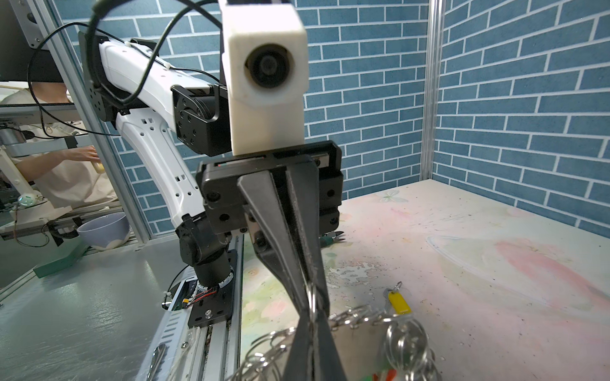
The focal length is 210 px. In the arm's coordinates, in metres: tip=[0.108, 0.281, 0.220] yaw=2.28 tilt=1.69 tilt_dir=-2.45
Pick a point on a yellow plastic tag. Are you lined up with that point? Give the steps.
Yellow plastic tag: at (401, 307)
Going straight down, the gripper lands at: (307, 322)
Error right in the image ≈ 0.122 m
Error up in the image ≈ 0.189 m
Image right, in the arm's axes = (cos(yaw), sin(yaw)) = (cos(2.28), sin(2.28)) = (-0.651, 0.759)
Image up, in the arm's axes = (-sin(yaw), cos(yaw)) = (-0.759, -0.651)
Move = error right * image right + error up * image up = 0.122 * (-0.651, 0.759) + 0.189 * (-0.759, -0.651) = (-0.223, -0.030) m
Target = tip + move = (0.108, 0.281) + (-0.223, -0.030) = (-0.115, 0.251) m
Length of the move = sqrt((-0.223)^2 + (-0.030)^2) = 0.225 m
Lined up (within 0.02 m)? 0.225 >= 0.02, so no
